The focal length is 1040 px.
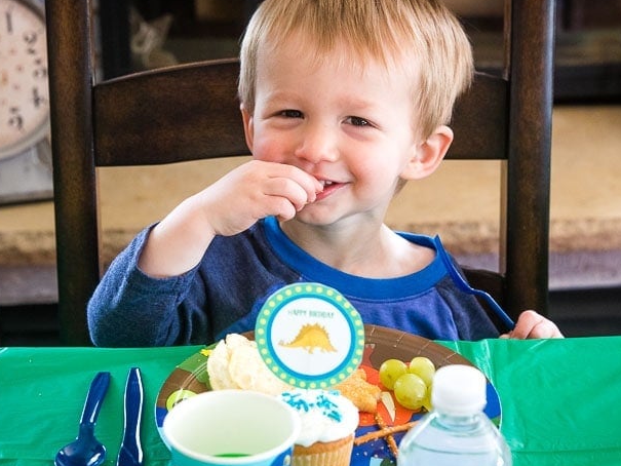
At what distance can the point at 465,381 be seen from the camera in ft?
1.95

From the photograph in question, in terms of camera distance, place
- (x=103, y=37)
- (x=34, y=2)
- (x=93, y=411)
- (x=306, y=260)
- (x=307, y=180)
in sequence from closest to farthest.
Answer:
(x=93, y=411)
(x=307, y=180)
(x=306, y=260)
(x=34, y=2)
(x=103, y=37)

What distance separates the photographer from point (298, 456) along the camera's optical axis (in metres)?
0.71

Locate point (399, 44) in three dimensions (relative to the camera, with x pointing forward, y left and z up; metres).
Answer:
(1.09, -0.09, 0.20)

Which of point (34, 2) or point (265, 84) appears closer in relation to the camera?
point (265, 84)

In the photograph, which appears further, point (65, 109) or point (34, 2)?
point (34, 2)

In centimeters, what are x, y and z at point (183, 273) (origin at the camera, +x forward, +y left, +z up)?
(106, 13, -4)

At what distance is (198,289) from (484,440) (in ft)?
1.96

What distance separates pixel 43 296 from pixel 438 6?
1.37 m

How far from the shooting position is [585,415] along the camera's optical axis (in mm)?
853

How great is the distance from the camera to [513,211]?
1205 mm

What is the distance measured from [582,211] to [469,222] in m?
0.25

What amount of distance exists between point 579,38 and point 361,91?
182 centimetres

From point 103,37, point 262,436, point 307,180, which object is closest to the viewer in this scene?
point 262,436

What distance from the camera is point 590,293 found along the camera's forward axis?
2.35m

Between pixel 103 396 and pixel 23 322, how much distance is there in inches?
60.8

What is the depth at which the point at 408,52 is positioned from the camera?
1.10 metres

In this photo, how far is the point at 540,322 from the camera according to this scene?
107 cm

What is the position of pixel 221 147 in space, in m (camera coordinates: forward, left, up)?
(1.24, 0.11, 0.10)

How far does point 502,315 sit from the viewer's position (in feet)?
3.80

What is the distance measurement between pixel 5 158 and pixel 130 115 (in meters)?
1.10

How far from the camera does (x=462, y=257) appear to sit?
2210mm

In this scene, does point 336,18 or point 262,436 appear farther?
point 336,18
